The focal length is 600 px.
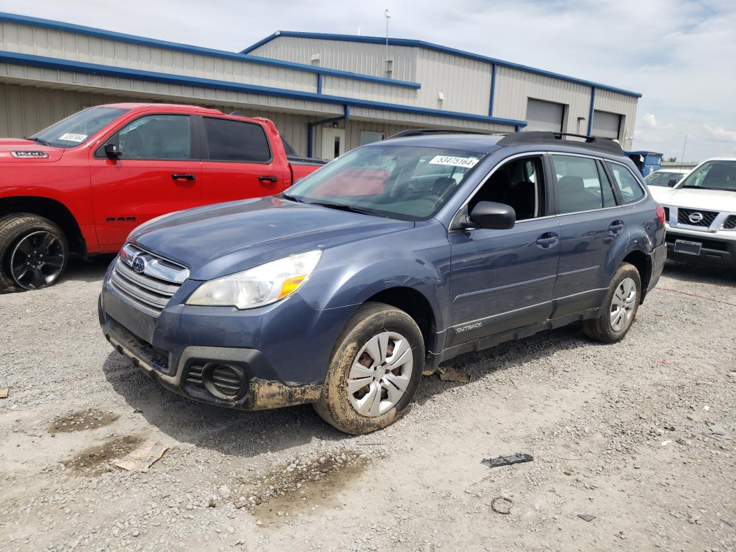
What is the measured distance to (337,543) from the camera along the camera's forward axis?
259 centimetres

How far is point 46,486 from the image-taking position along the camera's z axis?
2834mm

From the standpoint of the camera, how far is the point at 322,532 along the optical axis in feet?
8.70

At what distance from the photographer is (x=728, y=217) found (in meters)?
8.75

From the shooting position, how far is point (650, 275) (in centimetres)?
575

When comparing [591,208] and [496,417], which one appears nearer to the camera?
[496,417]

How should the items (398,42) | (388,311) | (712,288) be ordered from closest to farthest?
1. (388,311)
2. (712,288)
3. (398,42)

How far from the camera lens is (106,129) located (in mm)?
6484

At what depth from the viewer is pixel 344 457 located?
3281 millimetres

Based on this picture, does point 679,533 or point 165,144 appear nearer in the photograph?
point 679,533

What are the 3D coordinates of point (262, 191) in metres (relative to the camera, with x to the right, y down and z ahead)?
(-1.33, -1.07, 7.61)

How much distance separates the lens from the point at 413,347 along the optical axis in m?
3.61

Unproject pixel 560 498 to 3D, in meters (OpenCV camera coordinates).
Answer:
(0.97, 1.12, 3.03)

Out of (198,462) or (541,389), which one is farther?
(541,389)

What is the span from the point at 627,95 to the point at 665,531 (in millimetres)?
31703

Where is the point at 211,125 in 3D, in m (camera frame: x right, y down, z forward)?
(-1.90, -1.83, 7.31)

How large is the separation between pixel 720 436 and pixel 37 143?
679 centimetres

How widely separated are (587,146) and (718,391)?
7.38 ft

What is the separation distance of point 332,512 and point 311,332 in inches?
34.1

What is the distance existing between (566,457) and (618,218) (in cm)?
254

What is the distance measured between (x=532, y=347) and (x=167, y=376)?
3400mm

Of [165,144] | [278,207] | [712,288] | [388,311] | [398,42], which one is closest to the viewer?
[388,311]

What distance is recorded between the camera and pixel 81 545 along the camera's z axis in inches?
96.2
